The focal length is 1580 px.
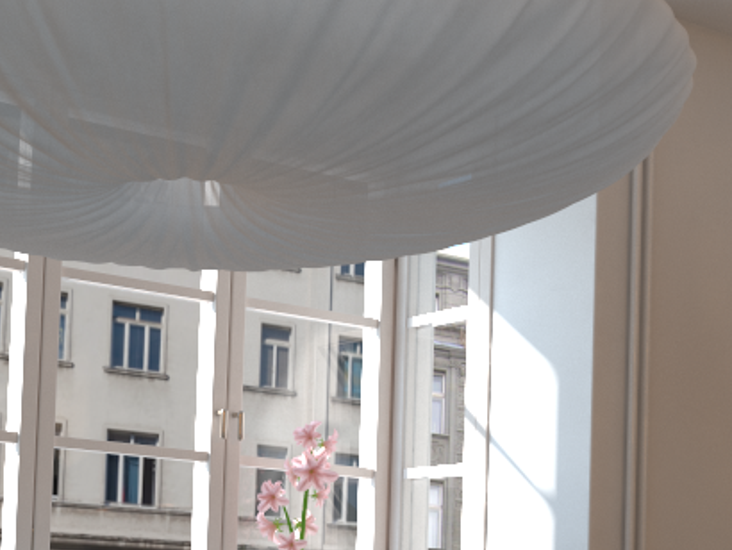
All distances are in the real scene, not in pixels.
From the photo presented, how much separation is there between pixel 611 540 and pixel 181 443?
163 ft

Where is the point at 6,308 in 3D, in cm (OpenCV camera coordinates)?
(-1239, 105, 5412)

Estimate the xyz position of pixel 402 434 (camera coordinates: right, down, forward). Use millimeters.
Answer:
(130, 556, 5553)

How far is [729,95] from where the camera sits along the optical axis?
546 centimetres

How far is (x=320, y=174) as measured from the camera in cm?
220

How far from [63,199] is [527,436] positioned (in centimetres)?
295

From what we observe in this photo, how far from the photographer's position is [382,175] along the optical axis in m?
2.21

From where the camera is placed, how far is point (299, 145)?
2086 mm

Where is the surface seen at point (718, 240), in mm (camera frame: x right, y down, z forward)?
(1127, -98, 5334)

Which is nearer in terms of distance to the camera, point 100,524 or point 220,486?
point 220,486

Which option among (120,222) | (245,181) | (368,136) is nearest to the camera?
(368,136)

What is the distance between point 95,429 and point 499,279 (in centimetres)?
4948

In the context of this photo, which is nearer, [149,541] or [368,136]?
[368,136]

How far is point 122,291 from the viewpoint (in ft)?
180

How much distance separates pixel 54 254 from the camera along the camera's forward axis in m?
2.70

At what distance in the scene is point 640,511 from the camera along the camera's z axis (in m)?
4.90

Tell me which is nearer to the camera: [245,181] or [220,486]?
[245,181]

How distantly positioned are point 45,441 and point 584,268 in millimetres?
1735

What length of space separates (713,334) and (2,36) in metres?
3.76

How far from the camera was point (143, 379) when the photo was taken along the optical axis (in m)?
54.2

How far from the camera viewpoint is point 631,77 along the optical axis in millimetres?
2144

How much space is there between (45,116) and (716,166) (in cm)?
371

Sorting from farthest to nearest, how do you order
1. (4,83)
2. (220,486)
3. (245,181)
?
(220,486), (245,181), (4,83)
